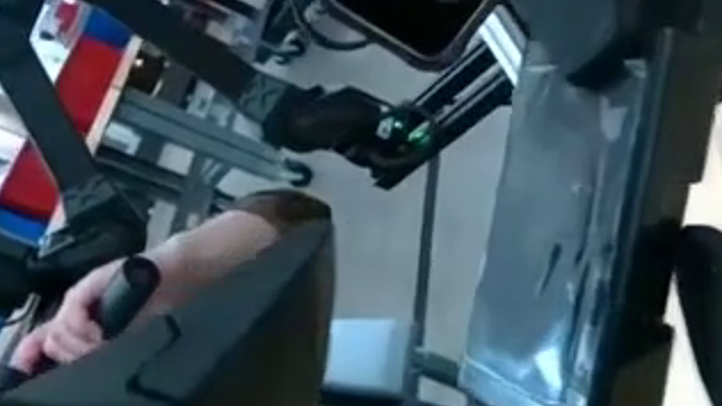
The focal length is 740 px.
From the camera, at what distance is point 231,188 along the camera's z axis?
3.606 meters

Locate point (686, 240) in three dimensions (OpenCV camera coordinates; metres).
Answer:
(0.046, 0.005, 0.101)

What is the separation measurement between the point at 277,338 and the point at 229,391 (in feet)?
0.040

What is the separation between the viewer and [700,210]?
40.4 centimetres

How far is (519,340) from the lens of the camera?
115 millimetres

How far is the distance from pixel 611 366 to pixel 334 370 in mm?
984

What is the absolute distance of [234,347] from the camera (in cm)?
7.2

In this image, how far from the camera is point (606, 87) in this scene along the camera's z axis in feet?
0.359

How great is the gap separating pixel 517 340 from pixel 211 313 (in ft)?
0.181

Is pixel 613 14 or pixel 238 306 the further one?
pixel 613 14

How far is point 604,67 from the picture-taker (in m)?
0.108

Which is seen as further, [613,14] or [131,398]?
[613,14]

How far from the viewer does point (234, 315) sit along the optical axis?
0.078m

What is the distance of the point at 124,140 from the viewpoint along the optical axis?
353.4cm

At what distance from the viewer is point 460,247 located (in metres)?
2.175

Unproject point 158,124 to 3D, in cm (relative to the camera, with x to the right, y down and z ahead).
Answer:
(-87.5, -35.3, 335.5)

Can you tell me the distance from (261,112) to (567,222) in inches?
23.30

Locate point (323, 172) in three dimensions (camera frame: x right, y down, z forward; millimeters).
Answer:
(-162, -146, 3438)

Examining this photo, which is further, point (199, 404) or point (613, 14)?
point (613, 14)

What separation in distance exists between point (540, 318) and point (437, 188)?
233.1 centimetres
